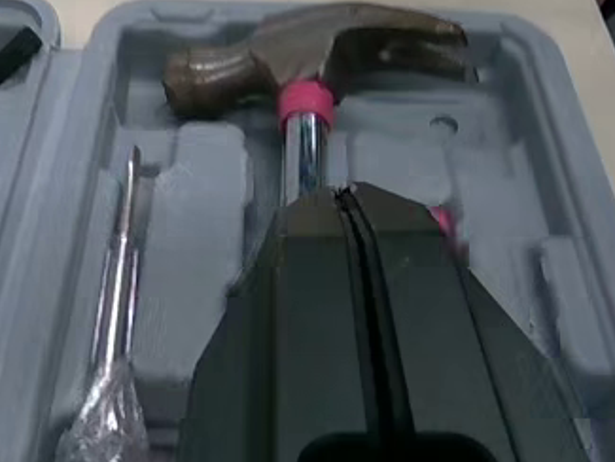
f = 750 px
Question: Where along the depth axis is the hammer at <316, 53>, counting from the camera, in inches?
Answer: ~7in

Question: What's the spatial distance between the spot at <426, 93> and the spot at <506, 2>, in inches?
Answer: ~2in

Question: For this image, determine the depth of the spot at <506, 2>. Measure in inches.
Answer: ~8in

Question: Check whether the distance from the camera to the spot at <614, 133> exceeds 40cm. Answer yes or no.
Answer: no

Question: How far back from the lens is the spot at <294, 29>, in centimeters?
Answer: ~18cm

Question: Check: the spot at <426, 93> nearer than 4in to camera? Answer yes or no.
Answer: no

